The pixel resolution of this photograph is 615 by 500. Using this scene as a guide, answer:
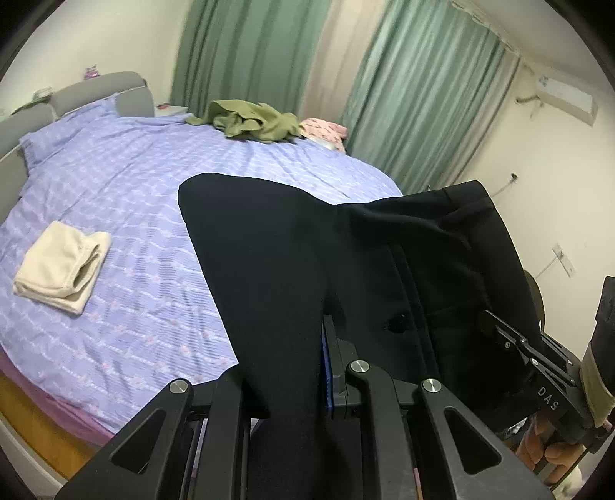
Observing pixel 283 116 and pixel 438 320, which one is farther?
pixel 283 116

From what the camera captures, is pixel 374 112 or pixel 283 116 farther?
pixel 374 112

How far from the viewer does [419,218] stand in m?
0.184

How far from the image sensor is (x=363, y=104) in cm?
178.2

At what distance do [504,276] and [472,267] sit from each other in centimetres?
3.0

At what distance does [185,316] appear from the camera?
46.4 centimetres

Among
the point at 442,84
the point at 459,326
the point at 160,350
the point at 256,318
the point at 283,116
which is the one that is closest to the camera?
the point at 256,318

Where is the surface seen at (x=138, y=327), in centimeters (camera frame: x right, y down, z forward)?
(-35.9, 14.3, 40.6)

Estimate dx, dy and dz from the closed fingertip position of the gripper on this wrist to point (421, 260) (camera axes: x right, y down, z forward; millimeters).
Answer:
(96, -36, 48)

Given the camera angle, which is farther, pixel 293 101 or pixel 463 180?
pixel 463 180

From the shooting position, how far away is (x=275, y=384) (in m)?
0.077

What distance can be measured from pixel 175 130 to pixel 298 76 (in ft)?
4.223

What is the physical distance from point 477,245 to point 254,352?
0.175m

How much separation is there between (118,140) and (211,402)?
1.232 m

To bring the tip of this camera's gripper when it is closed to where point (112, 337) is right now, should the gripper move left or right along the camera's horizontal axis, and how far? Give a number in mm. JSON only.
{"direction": "left", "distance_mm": 416}

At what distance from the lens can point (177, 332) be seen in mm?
433

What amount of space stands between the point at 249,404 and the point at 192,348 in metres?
0.430

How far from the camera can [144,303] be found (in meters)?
0.446

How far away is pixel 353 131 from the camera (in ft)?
6.547

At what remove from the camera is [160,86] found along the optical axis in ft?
5.150

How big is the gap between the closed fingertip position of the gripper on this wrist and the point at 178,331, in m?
0.421

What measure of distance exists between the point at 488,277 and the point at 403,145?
2.414m

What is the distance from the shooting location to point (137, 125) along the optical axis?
860 millimetres

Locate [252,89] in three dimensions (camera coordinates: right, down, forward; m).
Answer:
(-0.504, -1.652, 1.789)

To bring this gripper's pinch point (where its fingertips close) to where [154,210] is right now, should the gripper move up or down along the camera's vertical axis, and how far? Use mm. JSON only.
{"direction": "up", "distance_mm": 197}

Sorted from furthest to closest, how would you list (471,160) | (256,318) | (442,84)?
1. (471,160)
2. (442,84)
3. (256,318)

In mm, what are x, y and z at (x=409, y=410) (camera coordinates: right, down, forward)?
(35, 49, 61)
